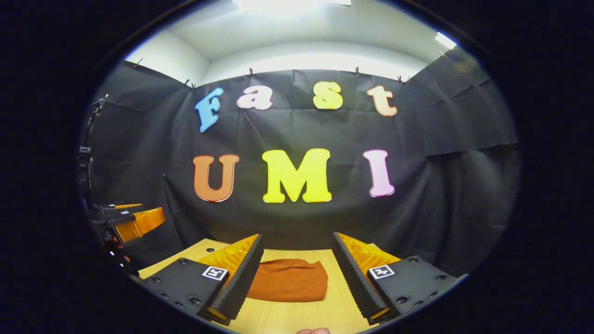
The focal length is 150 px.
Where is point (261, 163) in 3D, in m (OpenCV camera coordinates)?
(-0.198, -0.042, 0.793)

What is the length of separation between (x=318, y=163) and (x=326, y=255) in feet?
1.93

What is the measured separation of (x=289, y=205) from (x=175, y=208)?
0.82 meters

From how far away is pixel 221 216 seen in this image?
30.09 inches

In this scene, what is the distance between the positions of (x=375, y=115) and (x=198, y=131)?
1179 mm

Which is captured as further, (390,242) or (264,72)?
(264,72)

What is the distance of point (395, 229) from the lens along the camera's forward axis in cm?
74.2

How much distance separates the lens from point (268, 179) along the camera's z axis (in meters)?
0.78

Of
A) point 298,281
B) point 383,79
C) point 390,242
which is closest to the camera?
point 298,281

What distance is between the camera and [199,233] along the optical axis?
772 millimetres

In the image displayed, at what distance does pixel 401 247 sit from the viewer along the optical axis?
0.72m

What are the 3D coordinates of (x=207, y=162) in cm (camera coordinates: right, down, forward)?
(-54.6, -5.7, 78.3)

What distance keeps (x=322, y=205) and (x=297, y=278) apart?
43.7 centimetres

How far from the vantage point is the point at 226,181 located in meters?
0.78

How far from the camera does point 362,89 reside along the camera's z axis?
84.2 cm

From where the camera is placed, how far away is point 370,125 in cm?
81.8

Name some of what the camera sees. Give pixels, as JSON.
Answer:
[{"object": "table", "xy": [320, 315]}]

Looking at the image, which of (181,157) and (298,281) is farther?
(181,157)
